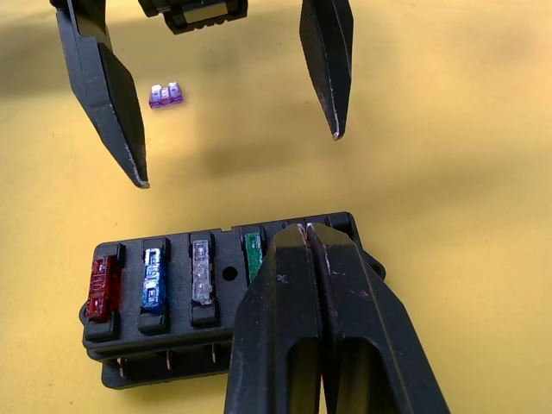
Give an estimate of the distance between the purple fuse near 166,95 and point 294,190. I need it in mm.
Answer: 90 mm
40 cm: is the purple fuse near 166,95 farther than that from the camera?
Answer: no
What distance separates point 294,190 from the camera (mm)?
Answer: 152 mm
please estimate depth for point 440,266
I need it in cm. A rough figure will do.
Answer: 13 cm
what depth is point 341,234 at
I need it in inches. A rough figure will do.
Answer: 3 in
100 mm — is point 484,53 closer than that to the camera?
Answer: no
